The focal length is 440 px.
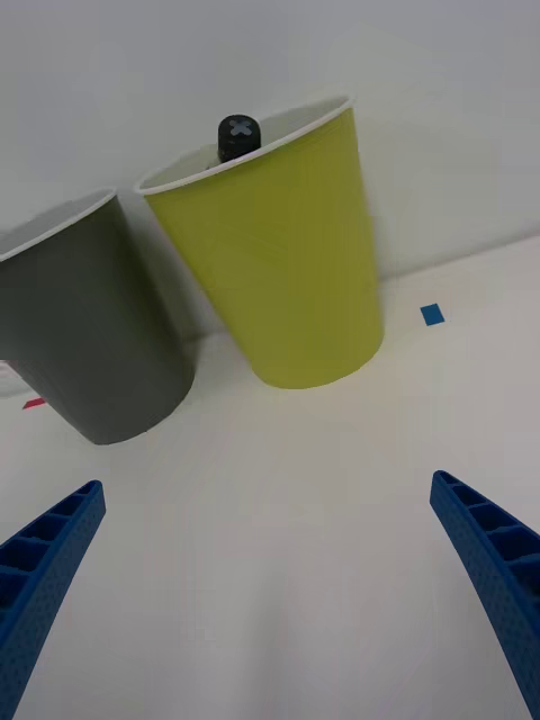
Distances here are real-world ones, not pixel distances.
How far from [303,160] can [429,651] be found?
0.318 meters

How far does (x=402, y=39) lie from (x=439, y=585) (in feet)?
1.538

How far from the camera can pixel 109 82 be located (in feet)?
1.456

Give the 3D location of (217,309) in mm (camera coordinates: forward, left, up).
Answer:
(436, 50, 50)

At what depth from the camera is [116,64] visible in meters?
0.434

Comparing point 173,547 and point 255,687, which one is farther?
point 173,547

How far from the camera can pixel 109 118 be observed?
464 mm

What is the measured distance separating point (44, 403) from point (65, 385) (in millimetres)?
246

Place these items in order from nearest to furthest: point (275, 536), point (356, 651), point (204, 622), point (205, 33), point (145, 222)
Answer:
point (356, 651)
point (204, 622)
point (275, 536)
point (205, 33)
point (145, 222)

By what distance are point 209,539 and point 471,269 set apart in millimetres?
420

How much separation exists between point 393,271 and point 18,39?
0.472m

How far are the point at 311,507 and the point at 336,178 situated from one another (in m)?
0.255

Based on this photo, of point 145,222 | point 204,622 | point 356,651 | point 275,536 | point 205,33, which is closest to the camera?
point 356,651

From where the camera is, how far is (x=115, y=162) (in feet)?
1.618

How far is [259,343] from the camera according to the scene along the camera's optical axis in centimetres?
43.2

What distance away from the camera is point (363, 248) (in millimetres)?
401

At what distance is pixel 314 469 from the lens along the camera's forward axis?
1.197 feet

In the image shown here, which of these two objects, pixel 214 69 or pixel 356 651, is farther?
pixel 214 69

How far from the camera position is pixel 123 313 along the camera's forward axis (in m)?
0.433

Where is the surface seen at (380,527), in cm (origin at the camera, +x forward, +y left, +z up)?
(30.2, -7.7, -11.4)

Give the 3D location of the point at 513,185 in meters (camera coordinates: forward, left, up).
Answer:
(0.501, -0.281, 0.202)

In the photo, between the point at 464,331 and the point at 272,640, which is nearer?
the point at 272,640

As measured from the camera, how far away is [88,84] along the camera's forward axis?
17.55 inches
